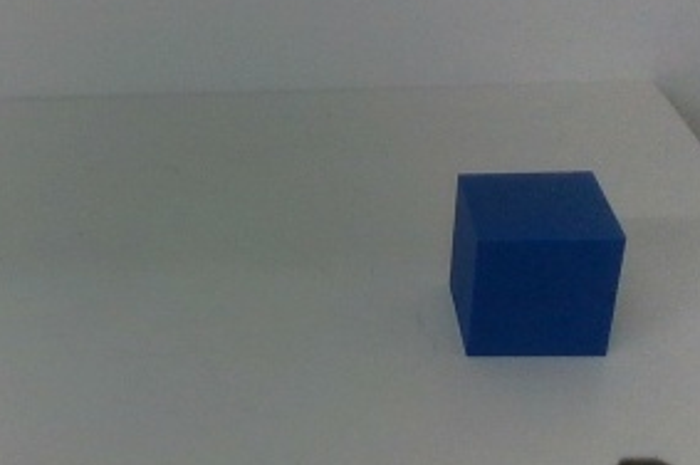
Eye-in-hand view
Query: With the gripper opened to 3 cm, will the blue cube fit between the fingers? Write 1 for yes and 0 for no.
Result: 0
